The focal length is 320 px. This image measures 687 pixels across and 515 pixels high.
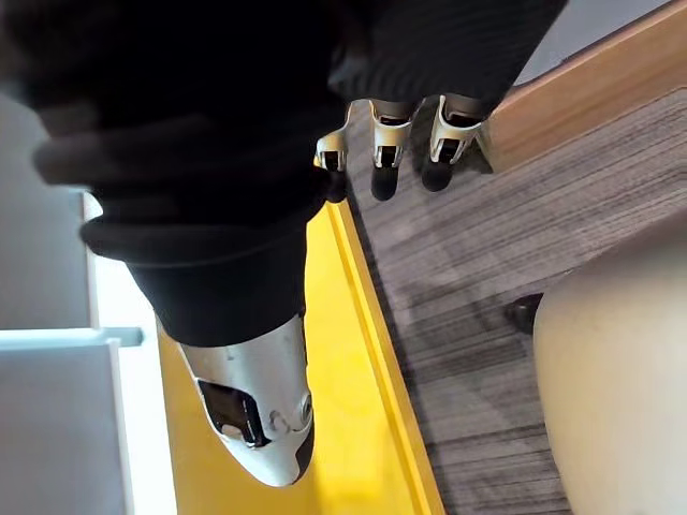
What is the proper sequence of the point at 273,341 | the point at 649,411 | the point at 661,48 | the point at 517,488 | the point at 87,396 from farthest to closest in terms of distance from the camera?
the point at 87,396, the point at 517,488, the point at 661,48, the point at 649,411, the point at 273,341

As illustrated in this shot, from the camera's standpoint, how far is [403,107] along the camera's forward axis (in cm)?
14.3

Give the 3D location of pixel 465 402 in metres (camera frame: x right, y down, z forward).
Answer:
(0.226, 0.233, 0.570)

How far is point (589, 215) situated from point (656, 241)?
1.621 ft

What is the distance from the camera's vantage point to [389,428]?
0.418 meters

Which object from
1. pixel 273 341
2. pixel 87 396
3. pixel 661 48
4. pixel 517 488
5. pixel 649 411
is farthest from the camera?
pixel 87 396

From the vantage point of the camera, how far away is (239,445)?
6.9cm

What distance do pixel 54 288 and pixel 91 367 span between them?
0.230 metres

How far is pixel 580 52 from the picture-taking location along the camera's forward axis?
0.379m

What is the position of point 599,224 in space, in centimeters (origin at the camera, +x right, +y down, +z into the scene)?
(41.2, -7.0, 51.0)

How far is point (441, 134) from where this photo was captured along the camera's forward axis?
0.153 meters

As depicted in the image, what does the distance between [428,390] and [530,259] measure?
290 mm

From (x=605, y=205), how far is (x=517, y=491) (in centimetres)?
47.2

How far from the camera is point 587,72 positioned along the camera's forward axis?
403mm

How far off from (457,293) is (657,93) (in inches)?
16.85

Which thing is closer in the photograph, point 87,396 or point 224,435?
point 224,435

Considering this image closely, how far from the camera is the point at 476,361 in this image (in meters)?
0.572

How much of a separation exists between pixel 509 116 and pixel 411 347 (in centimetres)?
41.1

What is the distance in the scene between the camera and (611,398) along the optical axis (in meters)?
0.122

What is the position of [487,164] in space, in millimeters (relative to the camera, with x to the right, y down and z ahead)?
(280, -193, 603)

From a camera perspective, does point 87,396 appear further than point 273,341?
Yes

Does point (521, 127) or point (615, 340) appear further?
point (521, 127)

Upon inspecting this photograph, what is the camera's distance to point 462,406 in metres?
0.572
